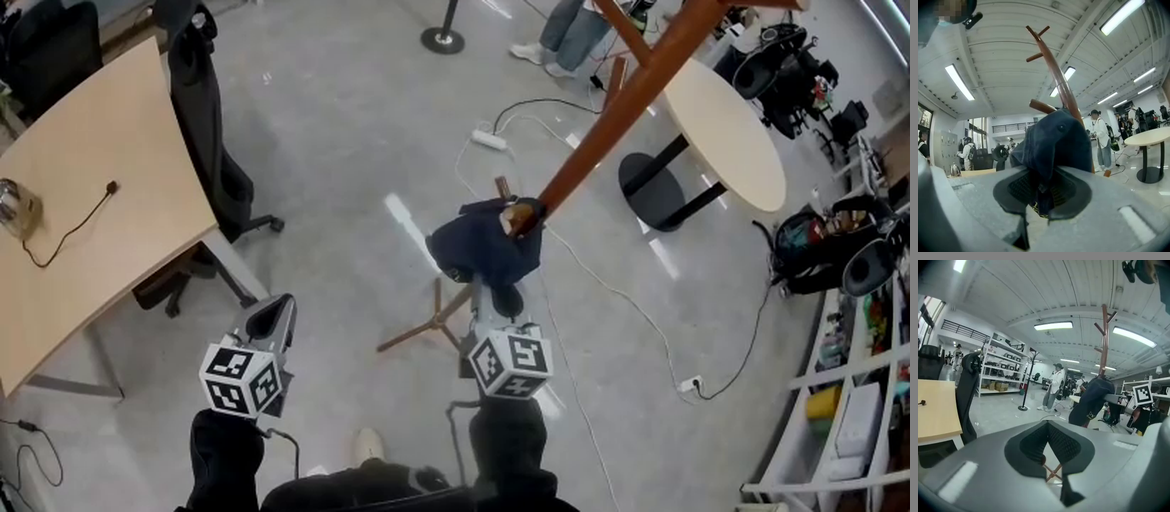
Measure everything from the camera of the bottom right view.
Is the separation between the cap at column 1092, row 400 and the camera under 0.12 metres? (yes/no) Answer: No
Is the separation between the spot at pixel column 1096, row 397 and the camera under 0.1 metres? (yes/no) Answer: No
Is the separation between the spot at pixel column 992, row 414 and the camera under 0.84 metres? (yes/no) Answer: No
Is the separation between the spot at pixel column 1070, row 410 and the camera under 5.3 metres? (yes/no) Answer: Yes
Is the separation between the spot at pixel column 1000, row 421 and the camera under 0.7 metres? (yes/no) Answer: No
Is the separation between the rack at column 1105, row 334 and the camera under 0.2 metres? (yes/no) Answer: No
